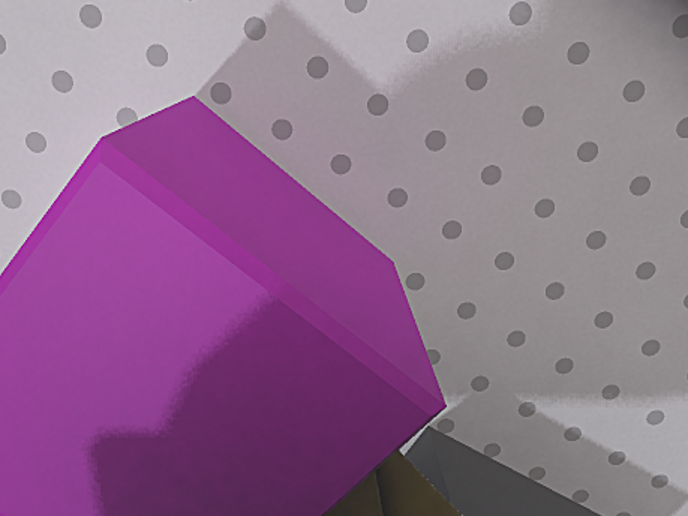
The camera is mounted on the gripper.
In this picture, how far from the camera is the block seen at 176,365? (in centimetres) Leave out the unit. 5.1
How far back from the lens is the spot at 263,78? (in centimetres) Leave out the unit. 8.1
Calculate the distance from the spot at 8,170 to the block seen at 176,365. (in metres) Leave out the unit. 0.055
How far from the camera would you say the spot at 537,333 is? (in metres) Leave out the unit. 0.099
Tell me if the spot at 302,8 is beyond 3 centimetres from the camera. Yes
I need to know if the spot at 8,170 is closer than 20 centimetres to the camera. Yes
